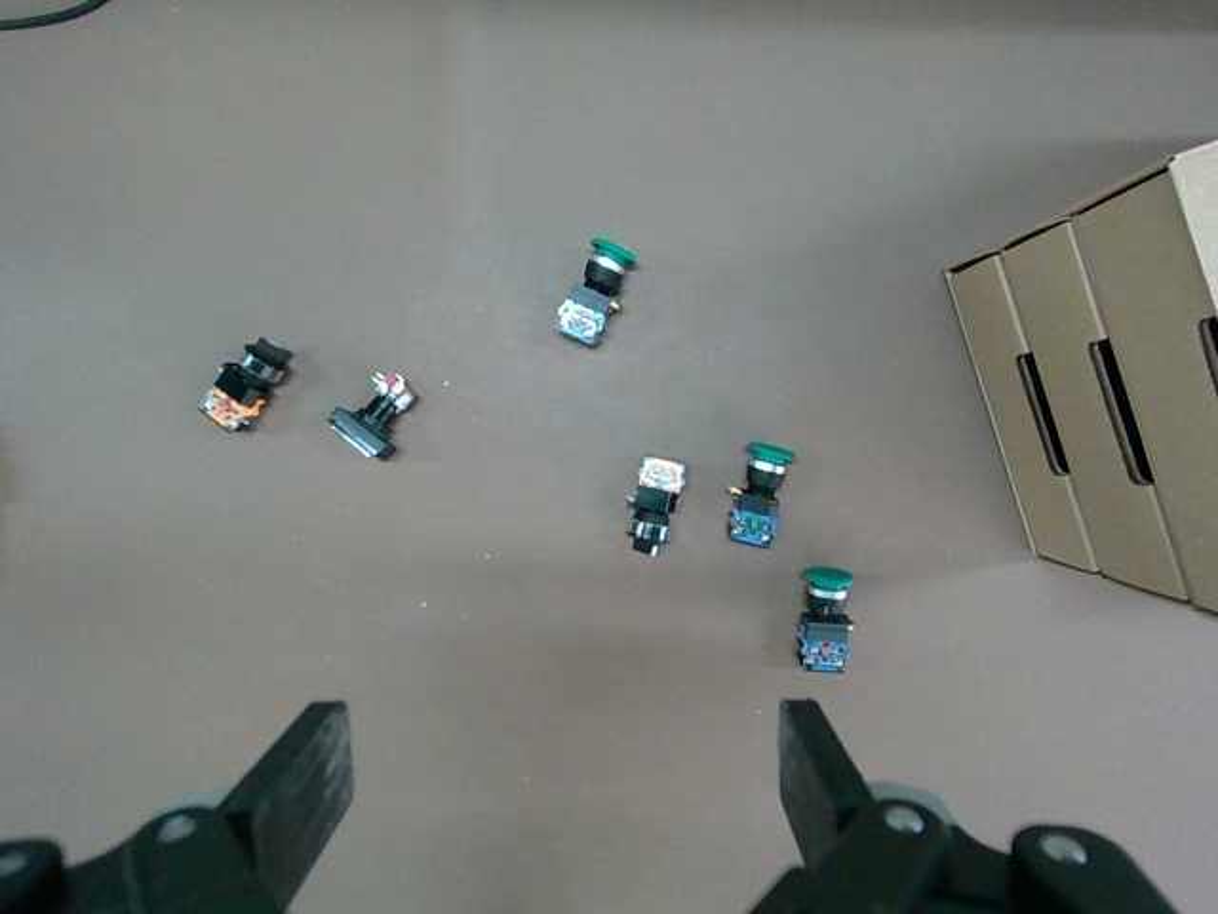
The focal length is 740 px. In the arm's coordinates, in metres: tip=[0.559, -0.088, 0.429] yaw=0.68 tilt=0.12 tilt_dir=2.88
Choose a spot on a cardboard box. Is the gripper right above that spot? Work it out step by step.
Cardboard box: pixel (1110, 315)
Going straight down, the gripper lands at: (632, 525)
Error right in the image ~ 0.271 m
Error up in the image ~ 0.131 m
Image right, in the arm's axes = (cos(yaw), sin(yaw)) = (cos(0.68), sin(0.68)) = (0.778, 0.629)
Image up, in the arm's axes = (-sin(yaw), cos(yaw)) = (-0.629, 0.778)
Move = error right * image right + error up * image up = 0.271 * (0.778, 0.629) + 0.131 * (-0.629, 0.778) = (0.128, 0.272) m
Goal = tip + move = (0.559, -0.088) + (0.128, 0.272) = (0.687, 0.184) m
Distance to move = sqrt(0.128**2 + 0.272**2) = 0.301 m
Lined up (within 0.02 m)? 0.301 >= 0.02, so no
